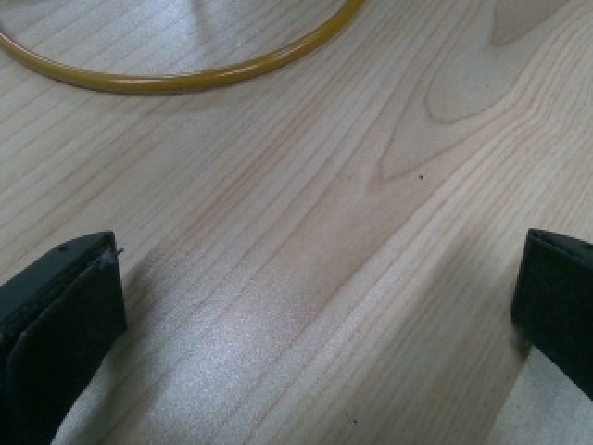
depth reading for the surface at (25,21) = 143 millimeters.
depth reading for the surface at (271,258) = 107 millimeters.
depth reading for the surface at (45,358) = 61 millimeters.
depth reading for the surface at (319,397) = 93 millimeters.
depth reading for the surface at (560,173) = 122 millimeters.
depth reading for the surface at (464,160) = 123 millimeters.
